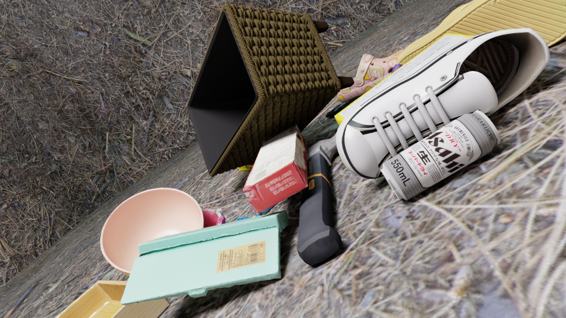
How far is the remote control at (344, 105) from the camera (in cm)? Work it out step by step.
Edges: (328, 118), (358, 96)
Real size across the line of sight ≈ 8.3 cm
Size in pixels = √((358 − 328)² + (118 − 96)²) = 37 px
Focal length ≈ 410 px
Depth = focal length × real size / size in pixels = 410 × 8.3 / 37 = 92.0 cm
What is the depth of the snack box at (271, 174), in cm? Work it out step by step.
Edges: (242, 188), (306, 152)
Real size across the line of sight ≈ 10.9 cm
Size in pixels = √((306 − 242)² + (188 − 152)²) = 73 px
Depth = focal length × real size / size in pixels = 410 × 10.9 / 73 = 61.2 cm
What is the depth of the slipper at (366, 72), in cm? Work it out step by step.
Edges: (339, 100), (403, 50)
Real size across the line of sight ≈ 18.2 cm
Size in pixels = √((403 − 339)² + (100 − 50)²) = 81 px
Depth = focal length × real size / size in pixels = 410 × 18.2 / 81 = 92.1 cm
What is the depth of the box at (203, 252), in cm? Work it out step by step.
Edges: (128, 279), (279, 244)
Real size across the line of sight ≈ 18.7 cm
Size in pixels = √((279 − 128)² + (279 − 244)²) = 155 px
Depth = focal length × real size / size in pixels = 410 × 18.7 / 155 = 49.5 cm
